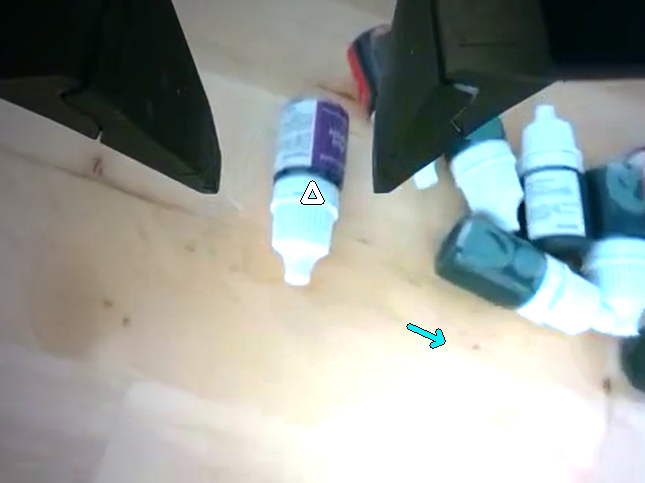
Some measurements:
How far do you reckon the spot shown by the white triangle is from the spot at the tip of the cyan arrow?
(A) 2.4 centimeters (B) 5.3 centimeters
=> B
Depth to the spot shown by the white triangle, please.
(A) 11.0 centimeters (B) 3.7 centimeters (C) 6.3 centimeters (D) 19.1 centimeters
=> A
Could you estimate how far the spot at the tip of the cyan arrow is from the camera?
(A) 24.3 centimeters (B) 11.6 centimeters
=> B
